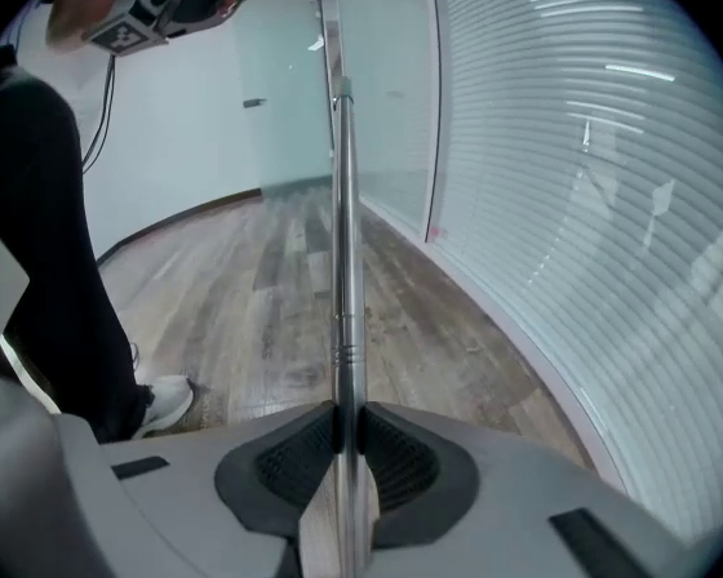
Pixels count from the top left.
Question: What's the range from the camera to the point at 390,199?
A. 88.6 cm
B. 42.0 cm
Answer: A

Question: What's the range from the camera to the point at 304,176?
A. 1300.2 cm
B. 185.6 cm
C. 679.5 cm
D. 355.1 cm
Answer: B

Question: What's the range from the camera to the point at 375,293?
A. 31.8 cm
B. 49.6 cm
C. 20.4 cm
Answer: B

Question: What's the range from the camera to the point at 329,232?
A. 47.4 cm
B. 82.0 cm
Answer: B

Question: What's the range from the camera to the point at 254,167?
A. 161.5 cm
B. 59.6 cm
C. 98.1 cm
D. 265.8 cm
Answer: A

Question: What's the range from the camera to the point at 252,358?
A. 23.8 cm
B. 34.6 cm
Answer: B

